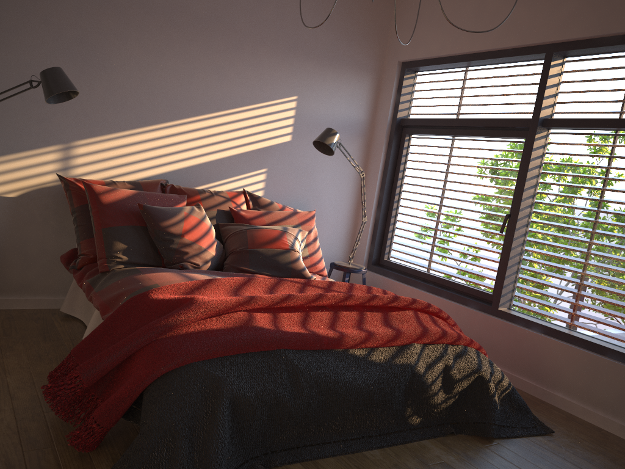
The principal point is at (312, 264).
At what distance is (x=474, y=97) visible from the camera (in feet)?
14.4

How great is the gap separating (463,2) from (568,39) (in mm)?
1056

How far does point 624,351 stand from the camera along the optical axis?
3272 mm

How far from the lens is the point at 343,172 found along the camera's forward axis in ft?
16.6

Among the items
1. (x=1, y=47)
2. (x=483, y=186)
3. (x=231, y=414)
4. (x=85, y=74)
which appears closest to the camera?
(x=231, y=414)

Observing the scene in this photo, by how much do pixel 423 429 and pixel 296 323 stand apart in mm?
891

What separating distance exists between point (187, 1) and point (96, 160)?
135 cm

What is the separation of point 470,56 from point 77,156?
3.06m

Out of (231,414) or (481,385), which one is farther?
(481,385)

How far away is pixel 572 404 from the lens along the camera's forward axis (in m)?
3.42

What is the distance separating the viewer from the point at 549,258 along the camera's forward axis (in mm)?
3793

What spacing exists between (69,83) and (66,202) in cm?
101

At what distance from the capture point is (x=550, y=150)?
381cm

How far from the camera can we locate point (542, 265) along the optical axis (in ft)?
12.6

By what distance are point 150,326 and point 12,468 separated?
708 mm

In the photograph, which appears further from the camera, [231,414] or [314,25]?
[314,25]

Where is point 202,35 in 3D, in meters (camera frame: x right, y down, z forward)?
(-0.83, -1.72, 4.08)

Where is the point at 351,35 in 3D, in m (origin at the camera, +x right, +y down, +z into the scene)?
(0.34, -2.02, 4.79)

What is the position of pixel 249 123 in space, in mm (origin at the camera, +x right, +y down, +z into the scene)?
(-519, -1154, 4440)

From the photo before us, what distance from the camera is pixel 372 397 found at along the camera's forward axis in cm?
253

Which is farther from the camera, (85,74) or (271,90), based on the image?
(271,90)

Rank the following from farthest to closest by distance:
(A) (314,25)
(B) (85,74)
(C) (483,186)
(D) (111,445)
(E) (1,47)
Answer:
(A) (314,25) → (C) (483,186) → (B) (85,74) → (E) (1,47) → (D) (111,445)

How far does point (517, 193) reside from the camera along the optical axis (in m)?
3.87
